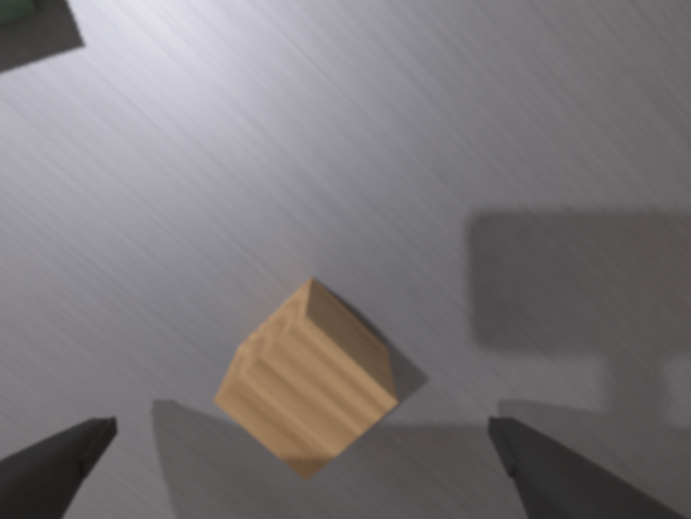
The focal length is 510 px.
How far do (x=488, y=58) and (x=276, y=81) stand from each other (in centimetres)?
4.9

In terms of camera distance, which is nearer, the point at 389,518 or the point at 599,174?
the point at 599,174

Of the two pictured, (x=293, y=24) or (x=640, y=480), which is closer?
(x=293, y=24)

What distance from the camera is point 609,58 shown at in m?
0.12

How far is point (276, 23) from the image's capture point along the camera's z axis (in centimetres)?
11.5

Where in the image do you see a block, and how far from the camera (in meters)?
(308, 381), 0.107 meters

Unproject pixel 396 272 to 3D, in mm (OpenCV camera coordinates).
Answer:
(13, 3, 130)

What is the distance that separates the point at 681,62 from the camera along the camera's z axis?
0.12 metres

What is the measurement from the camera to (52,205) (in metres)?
0.12

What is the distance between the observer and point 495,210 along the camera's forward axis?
0.415 ft

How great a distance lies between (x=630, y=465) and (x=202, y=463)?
0.12m

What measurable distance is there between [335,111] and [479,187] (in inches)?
1.56

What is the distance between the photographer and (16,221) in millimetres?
126

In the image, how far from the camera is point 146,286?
0.13m

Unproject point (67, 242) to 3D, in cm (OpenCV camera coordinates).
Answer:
(-7.0, -0.4, 12.7)

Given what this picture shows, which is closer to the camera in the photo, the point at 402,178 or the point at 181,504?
the point at 402,178

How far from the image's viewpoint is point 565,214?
12.7cm
